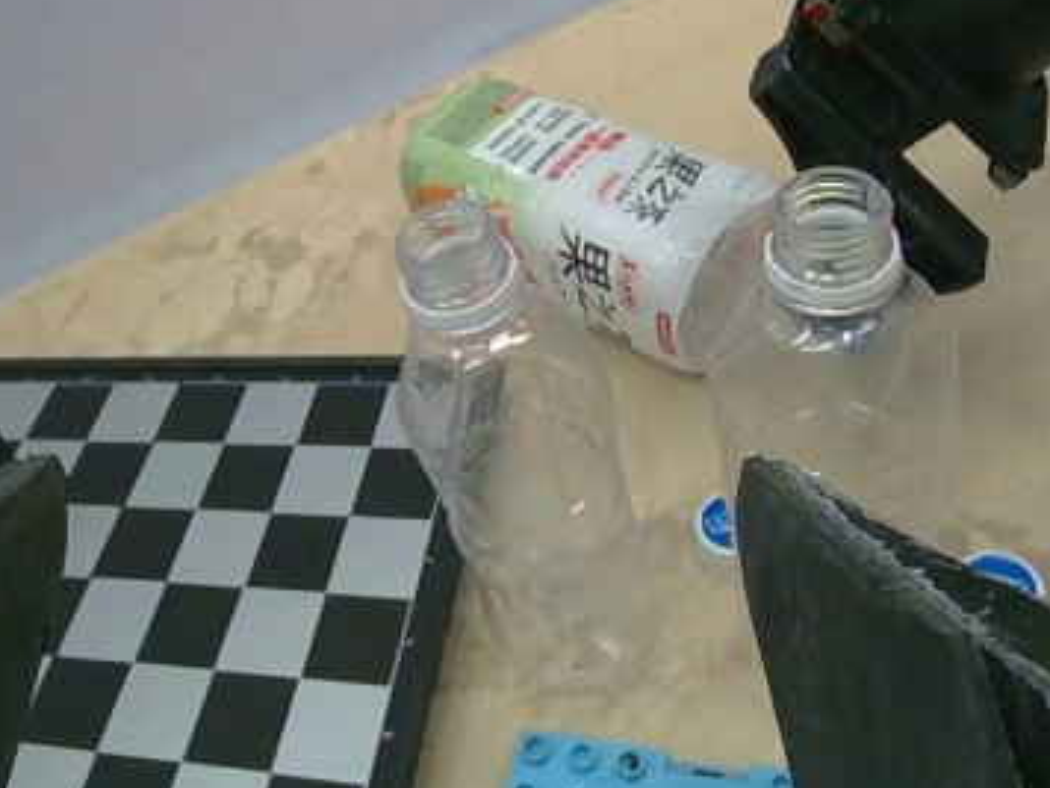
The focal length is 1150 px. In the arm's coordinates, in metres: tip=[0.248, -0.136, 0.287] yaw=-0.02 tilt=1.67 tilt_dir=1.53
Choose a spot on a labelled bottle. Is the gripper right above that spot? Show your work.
Labelled bottle: at (505, 399)
Where the gripper would land: below the picture
Offset right in the picture ≈ -0.005 m
Offset up in the picture ≈ 0.111 m
Picture right, in the arm's axes = (cos(yaw), sin(yaw)) = (cos(-0.02), sin(-0.02)) = (1.000, -0.020)
Picture up, in the arm's axes = (-sin(yaw), cos(yaw)) = (0.020, 1.000)
Move = offset right × picture right + offset up × picture up = -0.005 × (1.000, -0.020) + 0.111 × (0.020, 1.000) = (-0.003, 0.111) m
New position = tip + move = (0.248, -0.136) + (-0.003, 0.111) = (0.245, -0.025) m
Distance to move = √((-0.003)² + 0.111²) = 0.111 m
Lined up (within 0.02 m)? 0.111 ≥ 0.02, so no
